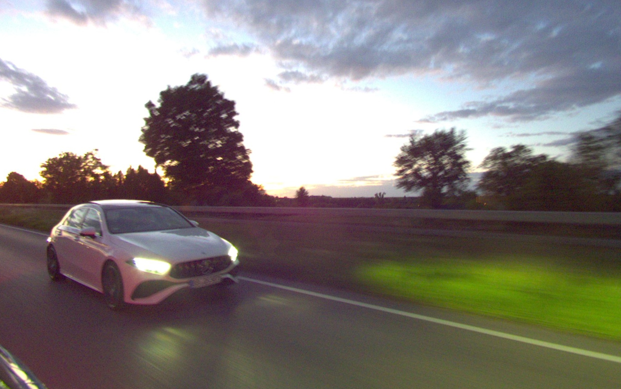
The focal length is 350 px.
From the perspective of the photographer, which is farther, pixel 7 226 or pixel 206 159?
pixel 206 159

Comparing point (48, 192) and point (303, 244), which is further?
point (48, 192)

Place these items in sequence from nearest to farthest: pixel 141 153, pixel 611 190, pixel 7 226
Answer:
pixel 7 226 → pixel 611 190 → pixel 141 153

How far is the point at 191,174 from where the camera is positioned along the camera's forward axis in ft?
109

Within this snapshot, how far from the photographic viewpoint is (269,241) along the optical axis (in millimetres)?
8558

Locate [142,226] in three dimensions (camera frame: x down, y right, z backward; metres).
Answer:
(0.59, -3.24, -6.60)

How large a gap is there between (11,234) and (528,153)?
7146 cm

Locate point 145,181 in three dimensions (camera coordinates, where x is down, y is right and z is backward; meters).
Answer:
(-2.14, -27.34, -56.80)

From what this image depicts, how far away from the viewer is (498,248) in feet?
19.3

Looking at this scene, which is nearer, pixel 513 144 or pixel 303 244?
pixel 303 244

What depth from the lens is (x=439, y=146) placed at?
5781 cm

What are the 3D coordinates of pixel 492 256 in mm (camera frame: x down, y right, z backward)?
(974, 2924, -5787)

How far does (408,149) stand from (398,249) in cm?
5715

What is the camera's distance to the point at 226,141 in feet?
105

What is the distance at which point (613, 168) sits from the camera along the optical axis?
27020 mm

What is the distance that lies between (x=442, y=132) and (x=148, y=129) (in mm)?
45957

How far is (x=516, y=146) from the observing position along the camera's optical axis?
65.7 metres

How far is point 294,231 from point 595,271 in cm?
588

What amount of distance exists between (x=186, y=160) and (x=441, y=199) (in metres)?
36.4

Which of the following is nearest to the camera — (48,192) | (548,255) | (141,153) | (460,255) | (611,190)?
(548,255)

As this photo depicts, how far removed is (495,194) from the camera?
62.0m

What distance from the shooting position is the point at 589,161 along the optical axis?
26.5 m

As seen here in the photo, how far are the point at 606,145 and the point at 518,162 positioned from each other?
40.2 meters
